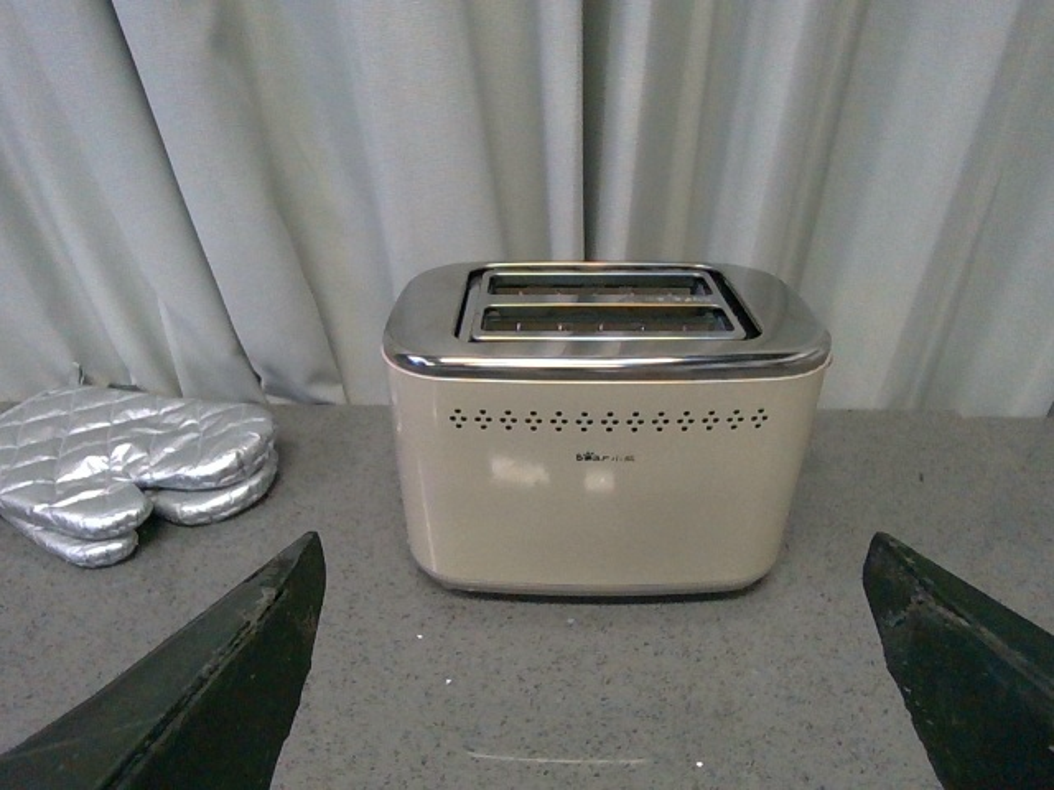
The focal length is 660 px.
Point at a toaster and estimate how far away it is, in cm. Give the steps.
Position in the image: (605, 418)
Edges: (396, 426), (810, 431)
Span in the image = sqrt((810 - 396)^2 + (431 - 426)^2) = 414 px
Physical span ≈ 23.2 cm
Distance from the camera = focal length * physical span / span in the image = 660 * 23.2 / 414 = 37.0 cm
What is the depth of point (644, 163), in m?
0.545
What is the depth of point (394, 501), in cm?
52.4
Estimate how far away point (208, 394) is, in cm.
64.8
